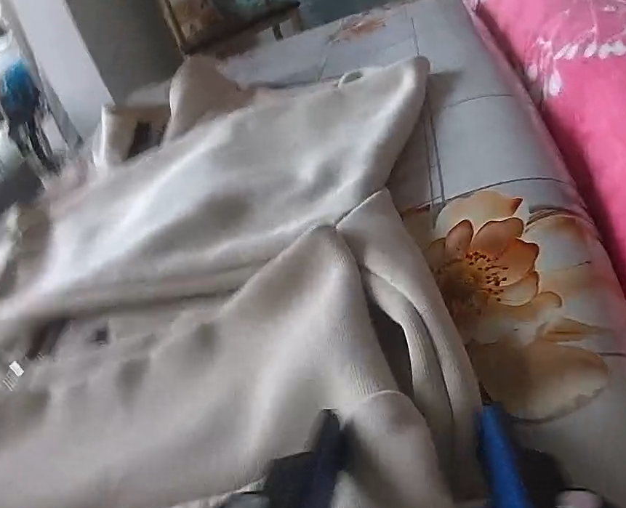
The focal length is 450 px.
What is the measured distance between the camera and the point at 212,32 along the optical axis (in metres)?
1.420

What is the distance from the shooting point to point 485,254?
161mm

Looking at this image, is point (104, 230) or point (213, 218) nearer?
point (213, 218)

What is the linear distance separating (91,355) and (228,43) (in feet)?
4.408

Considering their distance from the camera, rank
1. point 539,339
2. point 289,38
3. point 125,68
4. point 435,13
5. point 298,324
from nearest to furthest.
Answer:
point 539,339, point 298,324, point 435,13, point 289,38, point 125,68

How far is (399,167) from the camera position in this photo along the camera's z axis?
23.0 centimetres

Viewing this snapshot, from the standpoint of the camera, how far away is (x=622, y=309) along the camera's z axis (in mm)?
127

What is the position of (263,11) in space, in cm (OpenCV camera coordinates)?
(-20.3, -81.6, 135.5)

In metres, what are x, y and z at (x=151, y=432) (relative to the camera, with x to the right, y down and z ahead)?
(-0.066, 0.066, 0.157)

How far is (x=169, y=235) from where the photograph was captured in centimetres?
23.6

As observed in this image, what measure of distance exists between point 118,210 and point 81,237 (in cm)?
3.7

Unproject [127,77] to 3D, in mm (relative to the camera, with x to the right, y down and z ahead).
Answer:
(-817, -757, 1693)

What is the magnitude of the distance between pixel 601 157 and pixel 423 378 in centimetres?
15.4

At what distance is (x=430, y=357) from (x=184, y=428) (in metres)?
0.094

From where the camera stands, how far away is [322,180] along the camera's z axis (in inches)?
8.91

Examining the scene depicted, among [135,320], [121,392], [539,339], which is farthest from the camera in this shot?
[135,320]

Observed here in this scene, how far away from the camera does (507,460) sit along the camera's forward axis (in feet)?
0.258

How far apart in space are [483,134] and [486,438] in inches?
7.00

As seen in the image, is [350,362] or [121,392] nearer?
[350,362]

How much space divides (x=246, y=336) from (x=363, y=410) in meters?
0.067

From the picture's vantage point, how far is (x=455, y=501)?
97 mm

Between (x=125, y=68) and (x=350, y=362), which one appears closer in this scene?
(x=350, y=362)

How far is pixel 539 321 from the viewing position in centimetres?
12.9
